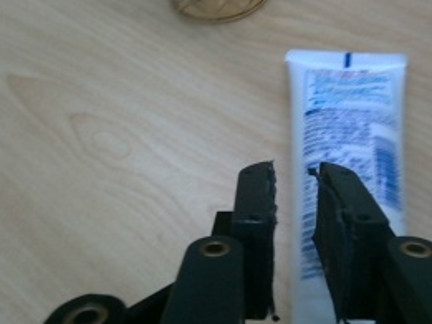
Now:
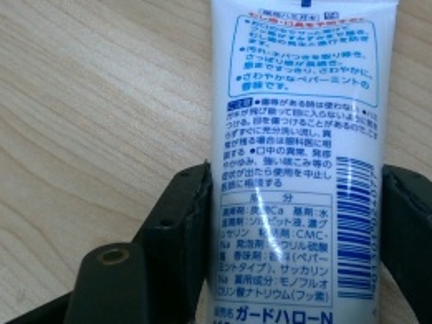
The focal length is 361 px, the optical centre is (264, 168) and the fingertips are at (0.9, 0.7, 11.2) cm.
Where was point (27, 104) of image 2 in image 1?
[167, 123]
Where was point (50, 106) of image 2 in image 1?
[182, 125]
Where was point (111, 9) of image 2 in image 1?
[222, 70]
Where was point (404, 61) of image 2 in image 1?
[414, 99]
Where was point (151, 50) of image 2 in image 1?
[247, 93]
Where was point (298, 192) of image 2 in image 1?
[351, 152]
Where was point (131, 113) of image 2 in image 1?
[233, 129]
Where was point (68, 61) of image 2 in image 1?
[194, 99]
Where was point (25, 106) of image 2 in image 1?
[166, 124]
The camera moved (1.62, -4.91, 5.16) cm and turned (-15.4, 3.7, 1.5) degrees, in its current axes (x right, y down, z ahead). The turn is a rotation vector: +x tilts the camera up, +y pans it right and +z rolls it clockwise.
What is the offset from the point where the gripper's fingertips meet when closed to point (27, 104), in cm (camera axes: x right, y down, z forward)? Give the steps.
Same point in image 1: (167, 123)
Lens distortion: small
Corrected for the turn = (167, 123) rotated by (15.4, -3.7, -1.5) degrees = (131, 20)
Disparity in x = 131 − 27 = 104 px
Pixels from centre = 131 − 264 = -133 px
Depth = (focal length × move right − pixels from centre × move ahead) / disparity = (361 × 1.62 − (-133) × 5.16) / 104 = (584.82 − (-686.28)) / 104 = 1271.1 / 104 = 12.2 cm
Right of the camera = (x − centre x) × depth / focal length = (27 − 264) × 12.2 / 361 = -8.0 cm
Down from the camera = (y − centre y) × depth / focal length = (104 − 168) × 12.2 / 361 = -2.2 cm
From the fingertips = (right, down, depth) − fingertips = (-8.0, -2.2, 12.2) − (0.9, 0.7, 11.2) = (-8.9, -2.9, 1.0) cm
If I closed now, would that point be between the fingertips? no
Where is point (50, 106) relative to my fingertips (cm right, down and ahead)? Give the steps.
Same point in image 1: (182, 125)
Lens distortion: small
Corrected for the turn = (182, 125) rotated by (15.4, -3.7, -1.5) degrees = (147, 22)
Disparity in x = 147 − 50 = 97 px
Pixels from centre = 147 − 264 = -117 px
Depth = (focal length × move right − pixels from centre × move ahead) / disparity = (361 × 1.62 − (-117) × 5.16) / 97 = (584.82 − (-603.72)) / 97 = 1188.54 / 97 = 12.3 cm
Right of the camera = (x − centre x) × depth / focal length = (50 − 264) × 12.3 / 361 = -7.3 cm
Down from the camera = (y − centre y) × depth / focal length = (106 − 168) × 12.3 / 361 = -2.1 cm
From the fingertips = (right, down, depth) − fingertips = (-7.3, -2.1, 12.3) − (0.9, 0.7, 11.2) = (-8.2, -2.8, 1.1) cm
If I closed now, would that point be between the fingertips? no
